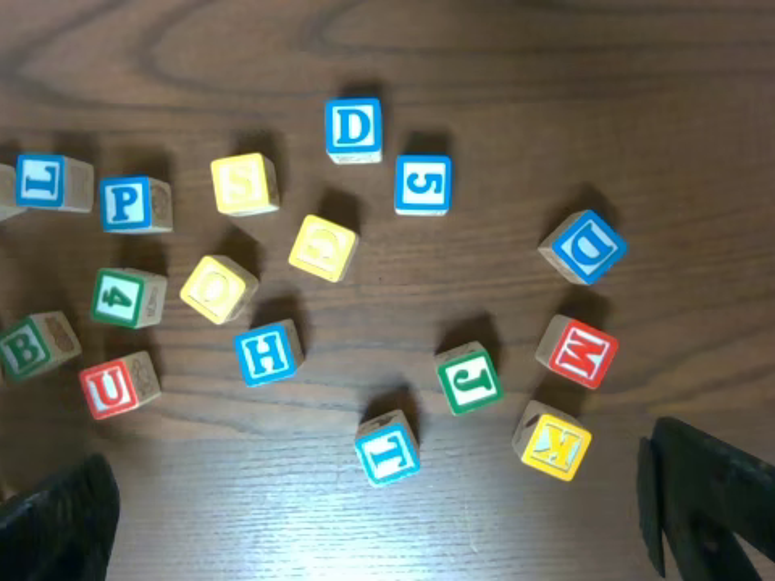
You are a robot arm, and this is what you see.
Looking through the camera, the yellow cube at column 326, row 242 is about twenty-nine centimetres away.
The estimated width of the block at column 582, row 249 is three centimetres.
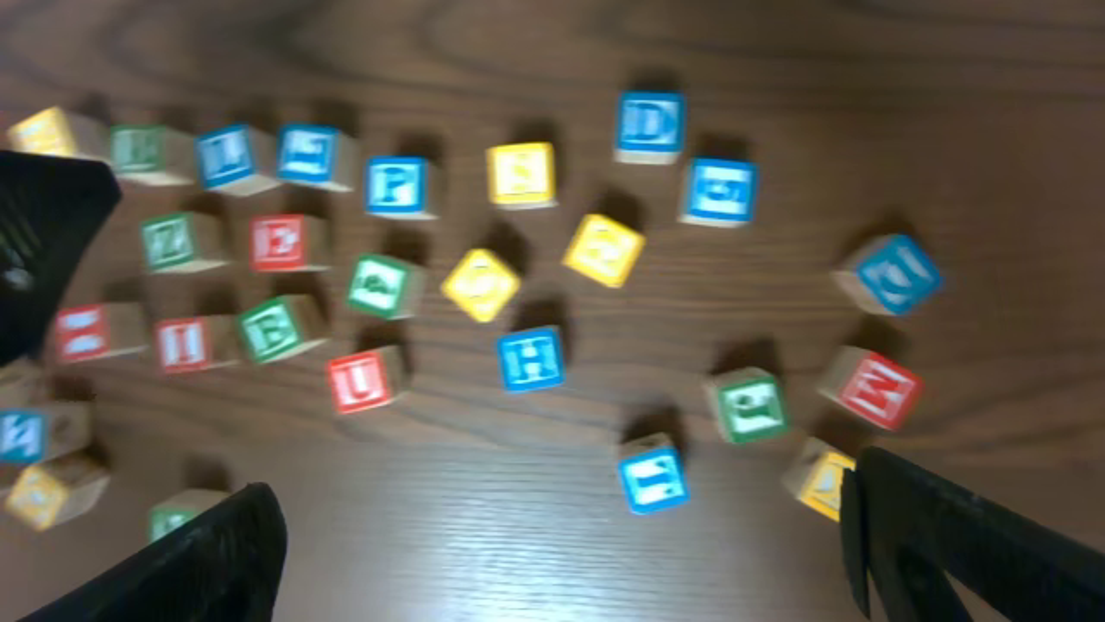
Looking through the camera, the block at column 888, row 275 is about twenty-eight centimetres away.
